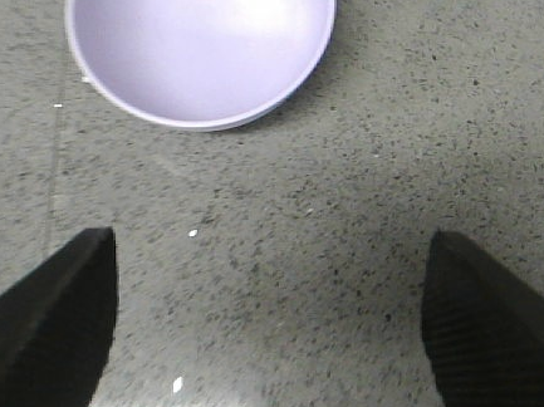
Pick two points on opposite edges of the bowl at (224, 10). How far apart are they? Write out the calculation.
Real size ~ 13.3 cm
Endpoints: (65, 10), (334, 10)
Size in the image = 334 - 65 = 269 px
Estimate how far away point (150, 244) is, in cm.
32.6
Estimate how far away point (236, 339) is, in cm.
31.0
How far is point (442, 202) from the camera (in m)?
0.333
